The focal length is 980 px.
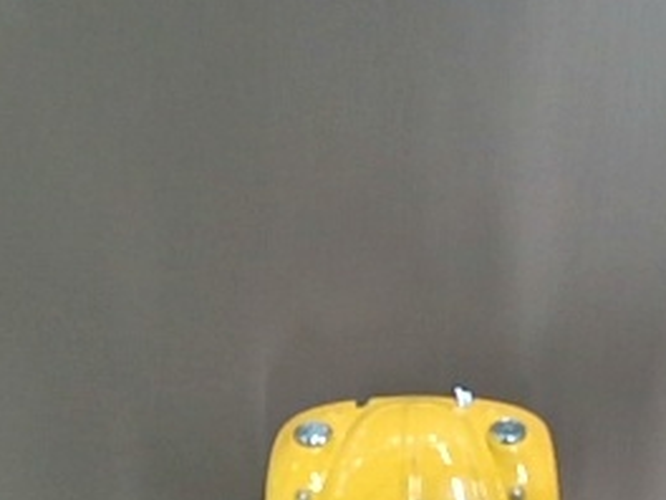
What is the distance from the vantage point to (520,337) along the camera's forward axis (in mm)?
166

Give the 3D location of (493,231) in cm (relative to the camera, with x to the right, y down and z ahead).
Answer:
(2.8, -0.3, 16.7)

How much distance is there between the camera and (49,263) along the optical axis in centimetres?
17.8

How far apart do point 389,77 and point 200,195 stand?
38 millimetres

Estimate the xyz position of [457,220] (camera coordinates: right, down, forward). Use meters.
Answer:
(0.022, -0.005, 0.168)

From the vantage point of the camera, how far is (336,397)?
0.559 ft

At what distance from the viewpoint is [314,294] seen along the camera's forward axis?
171mm

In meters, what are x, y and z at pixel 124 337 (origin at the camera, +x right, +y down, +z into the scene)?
(-0.036, 0.015, 0.176)

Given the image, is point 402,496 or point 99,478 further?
point 99,478

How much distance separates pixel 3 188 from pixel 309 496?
7.6 cm

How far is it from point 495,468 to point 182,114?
80 mm

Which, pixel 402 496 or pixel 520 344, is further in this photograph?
pixel 520 344

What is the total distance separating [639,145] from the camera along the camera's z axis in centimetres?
16.5

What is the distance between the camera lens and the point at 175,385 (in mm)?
175

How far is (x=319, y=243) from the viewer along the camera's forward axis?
0.171 metres

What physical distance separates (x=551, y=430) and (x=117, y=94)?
0.094 metres

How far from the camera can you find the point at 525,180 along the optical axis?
16.7cm

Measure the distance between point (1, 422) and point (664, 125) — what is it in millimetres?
126

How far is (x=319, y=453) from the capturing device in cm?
15.5

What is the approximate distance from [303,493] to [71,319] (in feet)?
0.175
